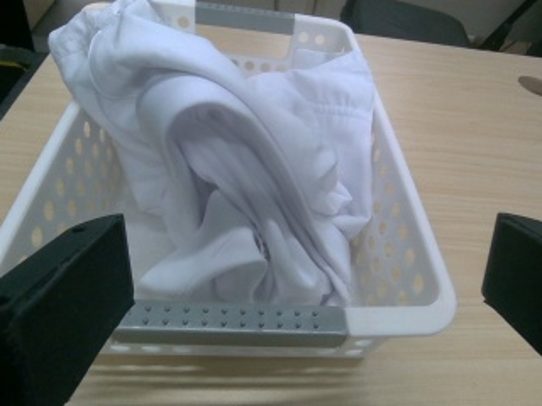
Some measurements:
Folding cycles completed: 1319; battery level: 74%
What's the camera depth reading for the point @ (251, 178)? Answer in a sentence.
I'd estimate 15.7 centimetres.
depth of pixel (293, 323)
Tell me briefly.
12.6 centimetres.
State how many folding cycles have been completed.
1319 folding cycles
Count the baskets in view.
There is one basket.
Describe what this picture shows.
A white plastic basket with grey handles holds crumpled white fabric on a light wood table, with dark gripper fingers at the left and right edges.
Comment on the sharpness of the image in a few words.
Slightly soft and grainy
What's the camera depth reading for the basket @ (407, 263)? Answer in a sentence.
It's roughly 17.1 centimetres from the lens.
